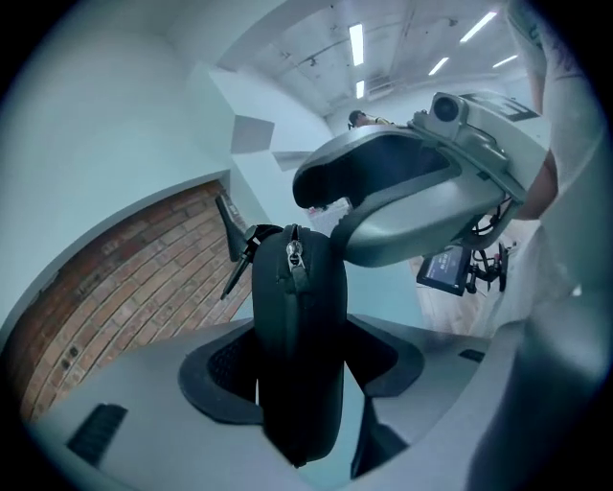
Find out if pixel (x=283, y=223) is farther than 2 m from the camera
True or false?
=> False.
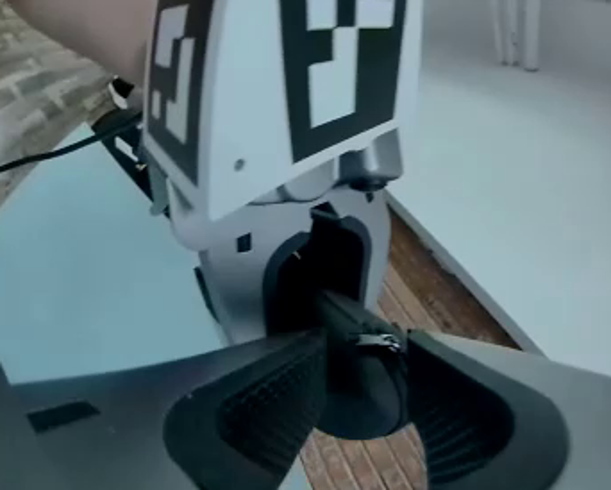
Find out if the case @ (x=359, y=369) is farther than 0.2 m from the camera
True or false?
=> False.
